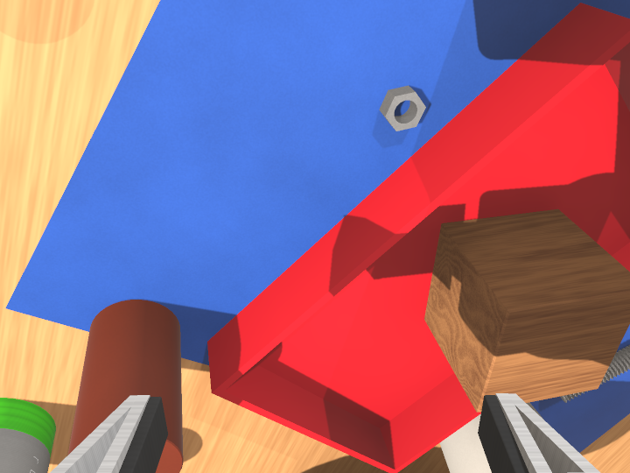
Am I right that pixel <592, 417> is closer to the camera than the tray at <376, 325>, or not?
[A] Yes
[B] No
B
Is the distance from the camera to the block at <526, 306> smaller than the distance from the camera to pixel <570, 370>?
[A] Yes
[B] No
A
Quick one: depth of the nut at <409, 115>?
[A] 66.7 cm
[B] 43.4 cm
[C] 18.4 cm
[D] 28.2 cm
C
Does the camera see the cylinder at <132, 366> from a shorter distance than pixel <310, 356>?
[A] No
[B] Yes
B
